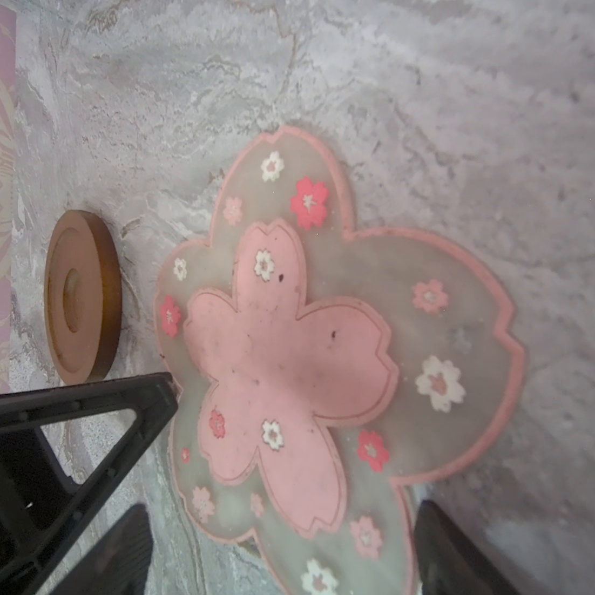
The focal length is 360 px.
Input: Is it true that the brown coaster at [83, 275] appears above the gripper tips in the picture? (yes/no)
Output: yes
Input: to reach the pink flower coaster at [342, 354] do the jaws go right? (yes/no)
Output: yes
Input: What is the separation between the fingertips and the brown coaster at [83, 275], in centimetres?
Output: about 20.2 centimetres
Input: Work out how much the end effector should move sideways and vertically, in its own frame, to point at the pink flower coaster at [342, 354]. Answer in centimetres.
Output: 2.1 centimetres to the right, then 2.8 centimetres up
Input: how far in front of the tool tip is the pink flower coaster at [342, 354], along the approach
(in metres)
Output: about 0.032 metres
